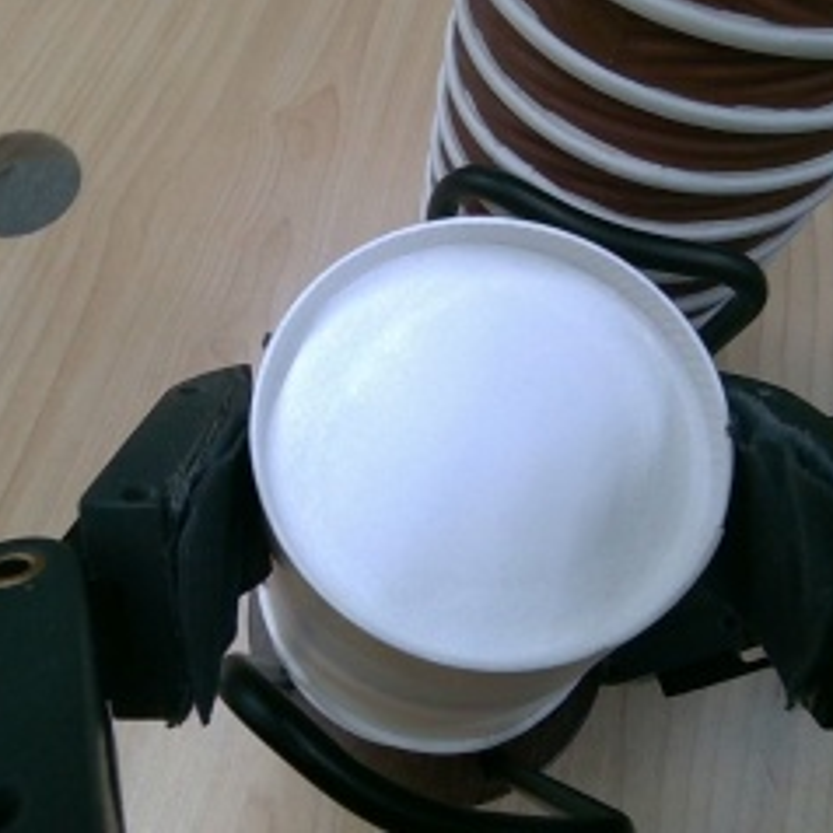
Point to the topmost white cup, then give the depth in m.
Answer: (491,446), 0.09 m
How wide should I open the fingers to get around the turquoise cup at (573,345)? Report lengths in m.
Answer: No turquoise cup in this image
